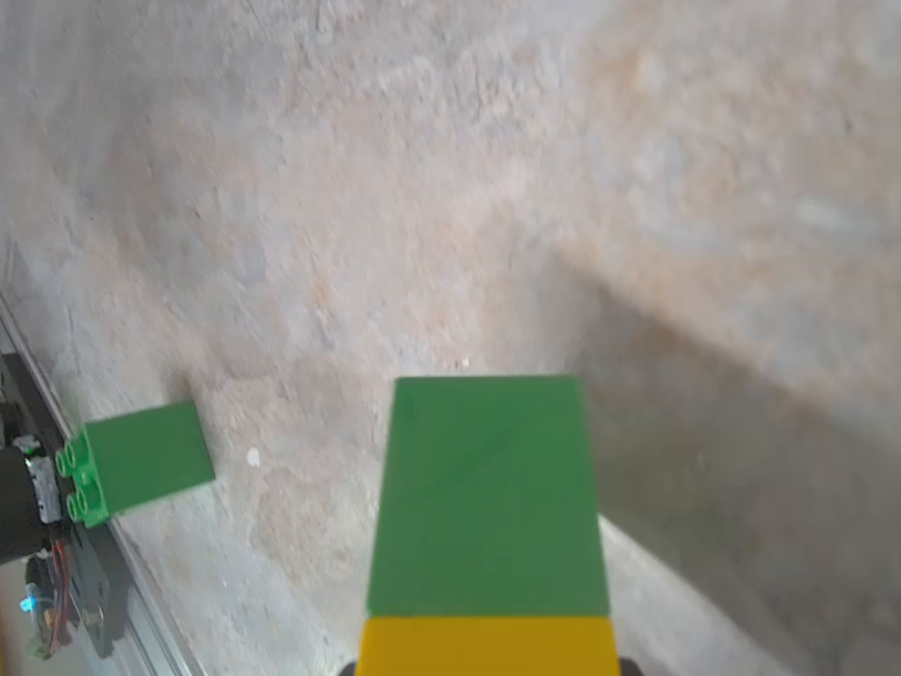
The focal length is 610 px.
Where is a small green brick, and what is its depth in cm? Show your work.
Pixel: (133, 457)
Edge pixels: (120, 416), (144, 502)
Span in the image = sqrt((144 - 120)^2 + (502 - 416)^2) = 89 px
Real span ≈ 3.1 cm
Distance = focal length * real span / span in the image = 610 * 3.1 / 89 = 21.2 cm
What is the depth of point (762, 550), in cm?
10.2
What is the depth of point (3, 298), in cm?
44.3
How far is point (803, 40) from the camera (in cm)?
8.8
